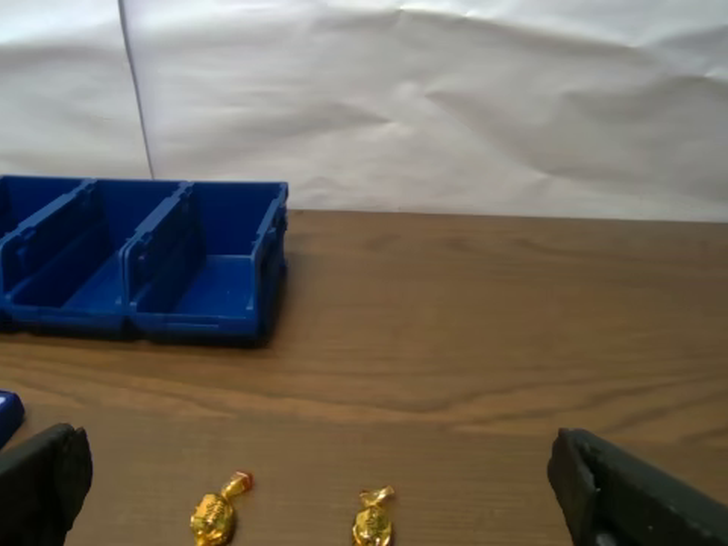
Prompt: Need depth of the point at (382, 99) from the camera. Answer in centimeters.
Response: Maybe 53.4 centimeters.

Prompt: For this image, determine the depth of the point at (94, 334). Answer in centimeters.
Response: 37.7 centimeters, roughly.

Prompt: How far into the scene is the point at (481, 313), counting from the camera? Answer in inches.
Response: 16.8 inches from the camera.

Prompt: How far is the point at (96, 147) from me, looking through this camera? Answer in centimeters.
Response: That's 57.2 centimeters.

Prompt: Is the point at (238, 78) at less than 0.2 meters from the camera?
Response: no

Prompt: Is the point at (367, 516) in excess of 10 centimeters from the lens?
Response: yes

